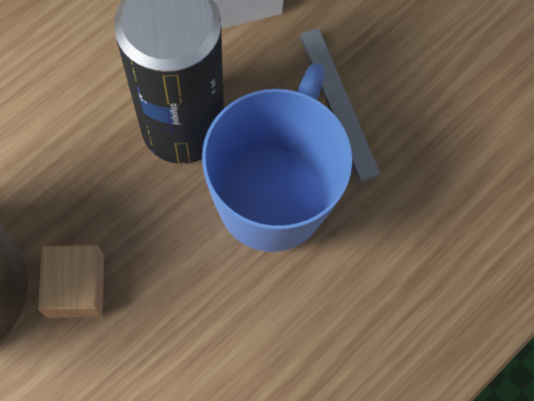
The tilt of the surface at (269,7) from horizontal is 90°.
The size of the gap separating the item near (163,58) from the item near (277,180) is 7 millimeters.
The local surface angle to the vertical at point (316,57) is 89°.
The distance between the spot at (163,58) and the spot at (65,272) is 147 millimeters.
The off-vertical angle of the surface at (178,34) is 90°.
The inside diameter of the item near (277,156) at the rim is 78 millimeters.
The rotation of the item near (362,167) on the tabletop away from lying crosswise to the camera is 70°.
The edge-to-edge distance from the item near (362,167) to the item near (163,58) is 68 millimeters.
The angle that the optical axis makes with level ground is 71°.
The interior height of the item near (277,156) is 68 millimeters.
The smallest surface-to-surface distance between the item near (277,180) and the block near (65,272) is 72 millimeters.
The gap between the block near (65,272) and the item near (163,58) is 70 millimeters.
